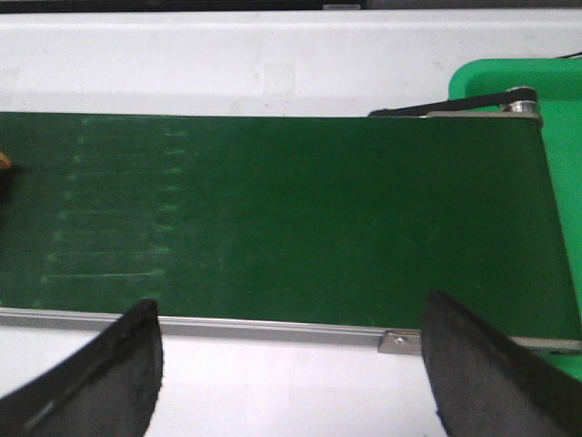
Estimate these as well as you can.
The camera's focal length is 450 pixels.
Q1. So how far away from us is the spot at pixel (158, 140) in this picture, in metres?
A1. 0.329 metres

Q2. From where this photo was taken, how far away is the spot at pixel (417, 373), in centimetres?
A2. 31.8 centimetres

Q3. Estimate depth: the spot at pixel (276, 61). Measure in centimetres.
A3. 44.0 centimetres

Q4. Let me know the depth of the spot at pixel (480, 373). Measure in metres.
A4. 0.084 metres

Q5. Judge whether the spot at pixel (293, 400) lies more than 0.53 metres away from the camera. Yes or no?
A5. no

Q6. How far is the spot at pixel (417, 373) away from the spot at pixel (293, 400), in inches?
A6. 3.5 inches

